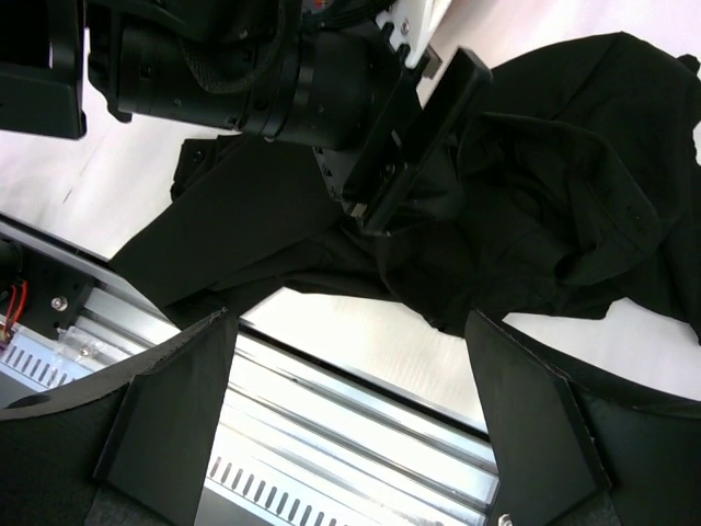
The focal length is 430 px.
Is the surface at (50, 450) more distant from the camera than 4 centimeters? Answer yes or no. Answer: Yes.
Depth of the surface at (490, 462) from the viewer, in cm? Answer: 33.7 centimeters.
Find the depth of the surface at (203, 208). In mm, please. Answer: 364 millimeters.
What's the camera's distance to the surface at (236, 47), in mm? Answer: 161 millimeters.
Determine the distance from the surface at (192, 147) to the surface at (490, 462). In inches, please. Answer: 15.6 inches.
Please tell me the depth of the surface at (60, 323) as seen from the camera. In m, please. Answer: 0.408 meters.
